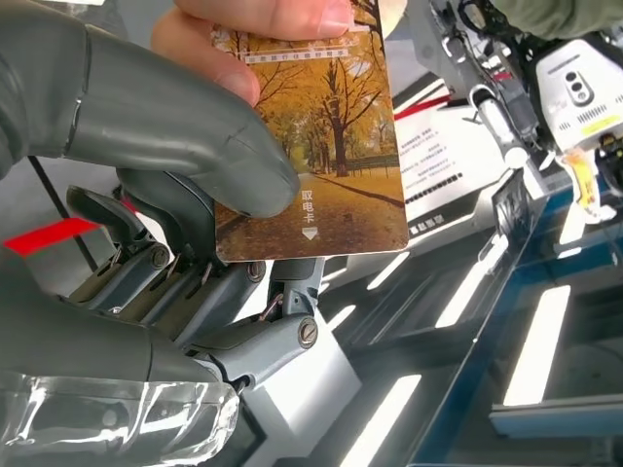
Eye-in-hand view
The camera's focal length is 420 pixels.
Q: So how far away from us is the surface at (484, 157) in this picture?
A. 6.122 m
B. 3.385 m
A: A
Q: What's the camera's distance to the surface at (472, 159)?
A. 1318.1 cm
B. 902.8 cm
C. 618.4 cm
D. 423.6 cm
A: C
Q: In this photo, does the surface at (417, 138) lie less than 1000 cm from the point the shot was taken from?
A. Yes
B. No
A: A
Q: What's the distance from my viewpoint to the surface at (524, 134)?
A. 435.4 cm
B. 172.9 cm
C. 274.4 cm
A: B
